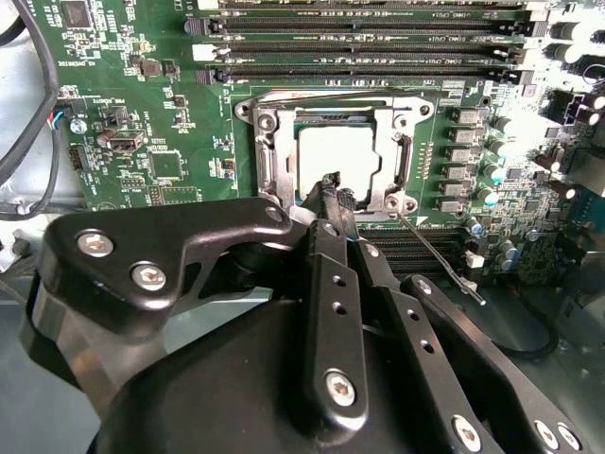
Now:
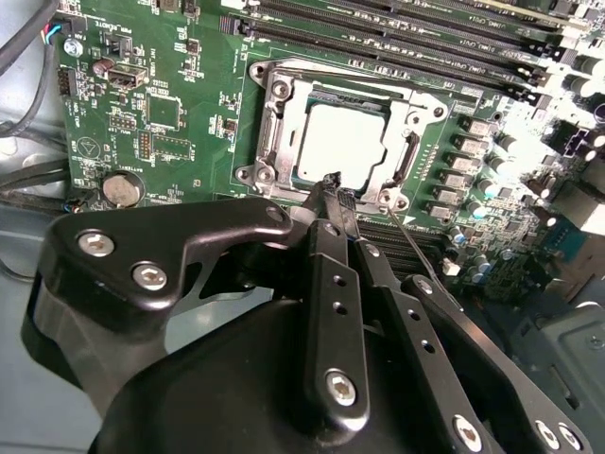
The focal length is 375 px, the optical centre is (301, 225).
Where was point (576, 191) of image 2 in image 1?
[589, 158]
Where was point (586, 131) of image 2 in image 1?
[582, 96]
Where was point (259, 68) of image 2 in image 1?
[243, 107]
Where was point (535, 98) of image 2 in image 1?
[517, 76]
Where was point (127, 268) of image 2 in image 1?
on the gripper
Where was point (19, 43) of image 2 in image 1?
[29, 135]
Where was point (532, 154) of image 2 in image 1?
[533, 130]
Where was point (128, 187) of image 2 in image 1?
hidden
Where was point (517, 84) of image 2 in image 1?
[497, 66]
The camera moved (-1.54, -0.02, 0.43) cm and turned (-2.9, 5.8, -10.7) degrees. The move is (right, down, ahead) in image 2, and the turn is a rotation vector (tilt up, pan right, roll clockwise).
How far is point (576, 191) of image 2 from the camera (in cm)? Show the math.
Match in image 1: (589, 158)
Lens distortion: small
With the camera's turn undone = (589, 158) rotated by (2.9, -5.8, 10.7) degrees = (543, 192)
Parallax in x = 543 − 576 = -33 px
Pixels from centre = 543 − 301 = 242 px
Depth = (focal length × move right − pixels from centre × move ahead) ÷ parallax = (375 × (-1.54) − 242 × 0.43) ÷ (-33) = (-577.5 − 104.06) ÷ (-33) = -681.56 ÷ (-33) = 20.7 cm
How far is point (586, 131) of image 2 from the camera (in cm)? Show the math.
Match in image 1: (582, 96)
Lens distortion: small
With the camera's turn undone = (582, 96) rotated by (2.9, -5.8, 10.7) degrees = (550, 133)
Parallax in x = 550 − 586 = -36 px
Pixels from centre = 550 − 301 = 249 px
Depth = (focal length × move right − pixels from centre × move ahead) ÷ parallax = (375 × (-1.54) − 249 × 0.43) ÷ (-36) = (-577.5 − 107.07) ÷ (-36) = -684.57 ÷ (-36) = 19.0 cm
